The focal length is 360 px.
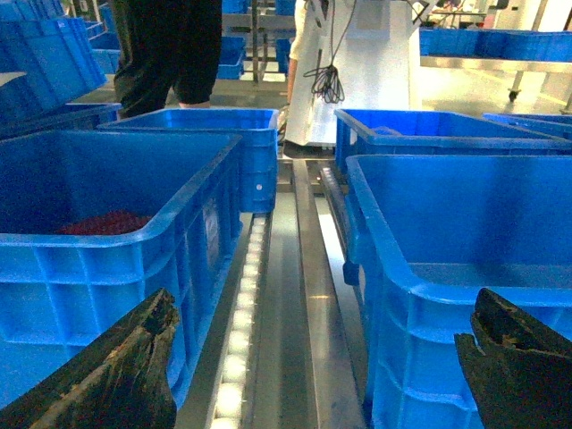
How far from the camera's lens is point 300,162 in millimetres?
1035

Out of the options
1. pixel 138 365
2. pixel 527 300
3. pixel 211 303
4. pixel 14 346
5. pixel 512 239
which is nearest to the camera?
pixel 138 365

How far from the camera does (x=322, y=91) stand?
1241 mm

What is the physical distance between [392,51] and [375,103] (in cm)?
17.8

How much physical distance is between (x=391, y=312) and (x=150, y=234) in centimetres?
15.2

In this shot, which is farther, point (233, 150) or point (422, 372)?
point (233, 150)

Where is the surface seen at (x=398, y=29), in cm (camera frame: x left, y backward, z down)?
(-34.9, -122.0, -65.1)

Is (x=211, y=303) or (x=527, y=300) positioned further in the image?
(x=211, y=303)

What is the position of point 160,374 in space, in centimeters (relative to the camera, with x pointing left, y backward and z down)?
(3.2, -8.6, 3.7)

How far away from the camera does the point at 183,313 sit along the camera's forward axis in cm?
30.5

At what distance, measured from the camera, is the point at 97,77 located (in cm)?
91.8

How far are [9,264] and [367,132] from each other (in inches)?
21.32

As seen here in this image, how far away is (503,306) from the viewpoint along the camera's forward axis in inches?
3.57

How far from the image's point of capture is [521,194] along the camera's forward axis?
47.9 centimetres

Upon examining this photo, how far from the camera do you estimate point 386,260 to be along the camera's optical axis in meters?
0.21

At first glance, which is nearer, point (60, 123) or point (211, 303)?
point (211, 303)

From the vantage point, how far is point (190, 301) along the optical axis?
1.028 ft

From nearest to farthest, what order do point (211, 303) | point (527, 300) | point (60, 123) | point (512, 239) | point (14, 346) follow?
point (527, 300)
point (14, 346)
point (211, 303)
point (512, 239)
point (60, 123)

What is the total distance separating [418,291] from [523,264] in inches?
16.99

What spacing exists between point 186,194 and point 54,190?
42.3cm

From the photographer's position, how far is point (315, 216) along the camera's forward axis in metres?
0.65

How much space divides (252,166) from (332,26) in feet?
2.63

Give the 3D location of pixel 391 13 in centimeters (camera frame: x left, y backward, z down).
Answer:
(-32.3, -119.9, -69.4)
